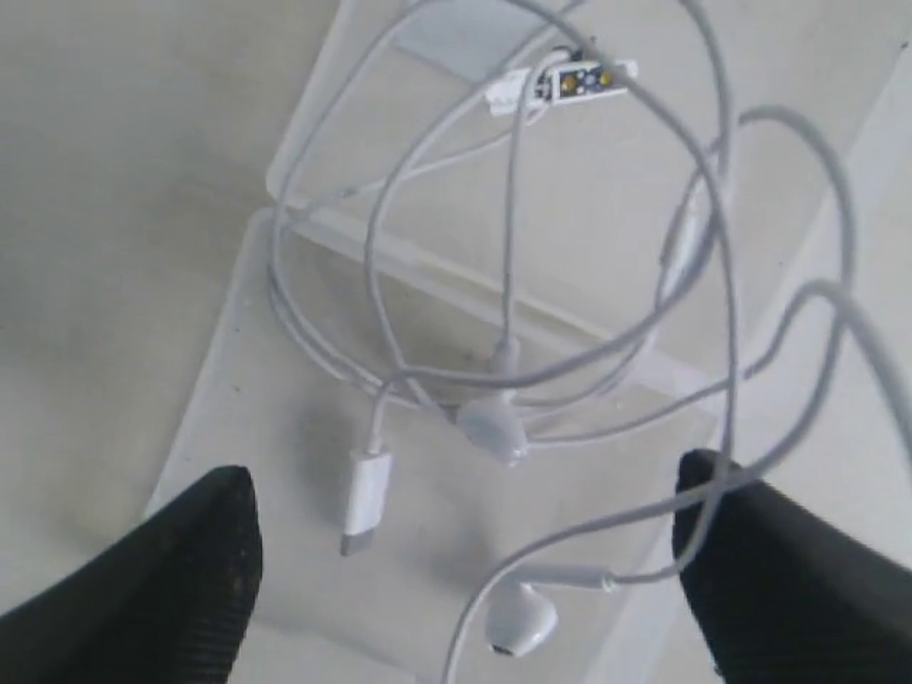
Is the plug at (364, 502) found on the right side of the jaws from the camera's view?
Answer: no
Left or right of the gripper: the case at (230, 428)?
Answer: left
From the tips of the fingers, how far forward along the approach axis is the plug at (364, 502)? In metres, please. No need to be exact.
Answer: 0.03 m
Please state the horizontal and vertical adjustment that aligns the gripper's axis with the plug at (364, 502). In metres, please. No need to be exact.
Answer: left: 0.02 m, then down: 0.02 m
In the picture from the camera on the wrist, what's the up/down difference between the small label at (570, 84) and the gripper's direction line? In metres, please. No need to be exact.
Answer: up: 0.07 m
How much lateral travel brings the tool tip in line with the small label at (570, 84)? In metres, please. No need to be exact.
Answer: right: 0.02 m
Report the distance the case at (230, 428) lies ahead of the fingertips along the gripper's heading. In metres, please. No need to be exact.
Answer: 0.04 m
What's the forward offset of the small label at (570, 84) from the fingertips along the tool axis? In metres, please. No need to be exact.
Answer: 0.05 m
